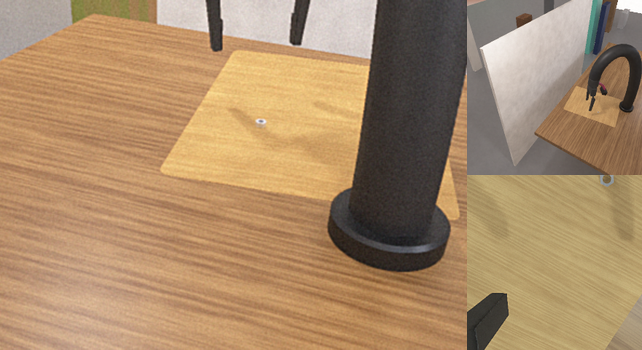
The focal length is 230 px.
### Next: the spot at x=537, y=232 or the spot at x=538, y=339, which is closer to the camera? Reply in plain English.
Of the spot at x=537, y=232 and the spot at x=538, y=339, the lower depth value goes to the spot at x=537, y=232.

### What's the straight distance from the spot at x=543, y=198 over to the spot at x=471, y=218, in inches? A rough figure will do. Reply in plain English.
The spot at x=543, y=198 and the spot at x=471, y=218 sit about 2 inches from each other.

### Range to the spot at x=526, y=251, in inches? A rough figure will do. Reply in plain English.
The range from the camera to the spot at x=526, y=251 is 7 inches.

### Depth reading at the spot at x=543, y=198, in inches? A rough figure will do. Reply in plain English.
From where the picture was taken, the spot at x=543, y=198 is about 7 inches away.

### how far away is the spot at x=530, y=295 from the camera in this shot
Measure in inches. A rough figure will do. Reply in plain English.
The spot at x=530, y=295 sits 8 inches from the camera.

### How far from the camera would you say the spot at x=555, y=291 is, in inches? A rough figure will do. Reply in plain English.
Relative to the camera, the spot at x=555, y=291 sits at a depth of 8 inches.

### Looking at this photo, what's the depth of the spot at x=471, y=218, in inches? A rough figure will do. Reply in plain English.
In camera coordinates, the spot at x=471, y=218 has a depth of 8 inches.

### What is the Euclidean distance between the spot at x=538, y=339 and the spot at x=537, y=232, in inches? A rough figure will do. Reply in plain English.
The 3D distance between the spot at x=538, y=339 and the spot at x=537, y=232 comes to 4 inches.

